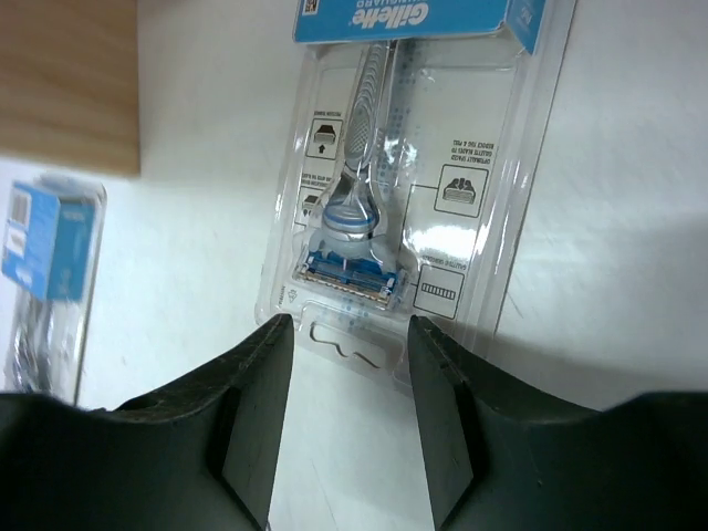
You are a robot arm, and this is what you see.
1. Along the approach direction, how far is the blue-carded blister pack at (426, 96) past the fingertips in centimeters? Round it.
Something like 6 centimeters.
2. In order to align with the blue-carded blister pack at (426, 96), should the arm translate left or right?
Right, as far as I can tell.
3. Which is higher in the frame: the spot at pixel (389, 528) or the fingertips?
In the frame, the fingertips appear higher than the spot at pixel (389, 528).
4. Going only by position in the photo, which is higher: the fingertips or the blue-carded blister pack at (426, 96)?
The blue-carded blister pack at (426, 96) is higher in the photo.
